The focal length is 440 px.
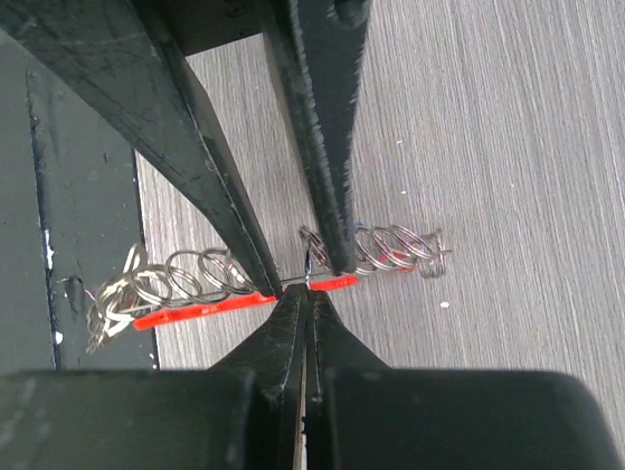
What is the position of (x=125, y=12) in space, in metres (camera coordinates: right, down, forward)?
(-0.030, -0.035, 0.070)

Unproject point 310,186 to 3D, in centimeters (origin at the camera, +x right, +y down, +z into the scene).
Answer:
(-0.1, -1.2, 10.9)

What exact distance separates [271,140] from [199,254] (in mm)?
88

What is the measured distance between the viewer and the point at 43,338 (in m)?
0.267

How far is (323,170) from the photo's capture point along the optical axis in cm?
10.6

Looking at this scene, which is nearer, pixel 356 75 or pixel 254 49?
pixel 356 75

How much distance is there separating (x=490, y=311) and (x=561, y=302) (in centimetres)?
5.3

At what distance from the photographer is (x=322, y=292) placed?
0.137 metres

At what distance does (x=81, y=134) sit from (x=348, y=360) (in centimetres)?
26.4

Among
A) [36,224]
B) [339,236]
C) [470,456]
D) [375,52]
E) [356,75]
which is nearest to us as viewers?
[470,456]

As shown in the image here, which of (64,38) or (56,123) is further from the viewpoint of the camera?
(56,123)

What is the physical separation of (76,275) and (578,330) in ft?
1.103

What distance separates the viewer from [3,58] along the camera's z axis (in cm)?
27.7

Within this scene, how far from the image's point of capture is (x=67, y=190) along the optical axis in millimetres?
276

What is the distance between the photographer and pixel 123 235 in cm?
27.7

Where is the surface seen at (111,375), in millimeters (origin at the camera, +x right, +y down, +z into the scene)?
(-16, 11, 34)

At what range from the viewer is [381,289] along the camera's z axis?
0.289m

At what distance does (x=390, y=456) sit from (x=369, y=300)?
261mm

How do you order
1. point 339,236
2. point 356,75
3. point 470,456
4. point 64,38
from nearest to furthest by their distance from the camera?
point 470,456, point 64,38, point 356,75, point 339,236

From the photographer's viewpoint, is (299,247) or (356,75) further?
(299,247)

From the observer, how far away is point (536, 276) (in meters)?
0.299

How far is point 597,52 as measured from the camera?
12.45 inches

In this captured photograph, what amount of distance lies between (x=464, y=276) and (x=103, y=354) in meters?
0.239
